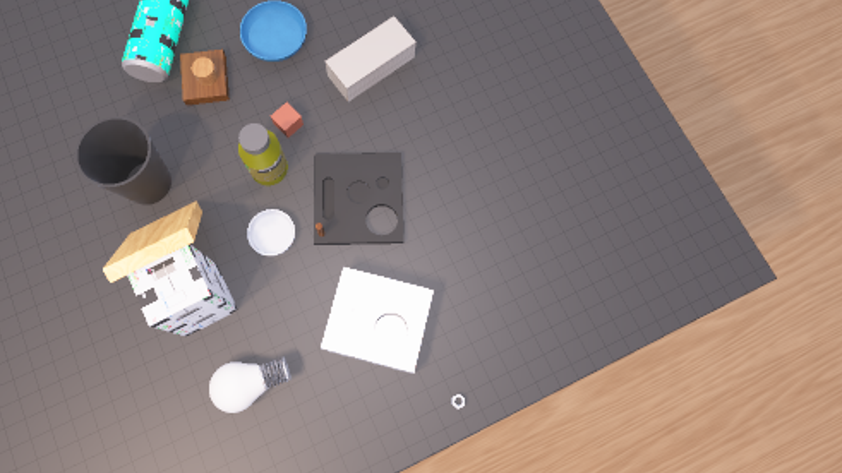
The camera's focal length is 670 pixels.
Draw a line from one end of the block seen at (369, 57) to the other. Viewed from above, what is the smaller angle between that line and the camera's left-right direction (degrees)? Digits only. 38
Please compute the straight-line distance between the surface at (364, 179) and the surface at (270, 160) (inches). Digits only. 5
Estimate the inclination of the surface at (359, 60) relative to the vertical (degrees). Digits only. 90
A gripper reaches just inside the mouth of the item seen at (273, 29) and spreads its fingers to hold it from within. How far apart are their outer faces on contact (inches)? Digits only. 3
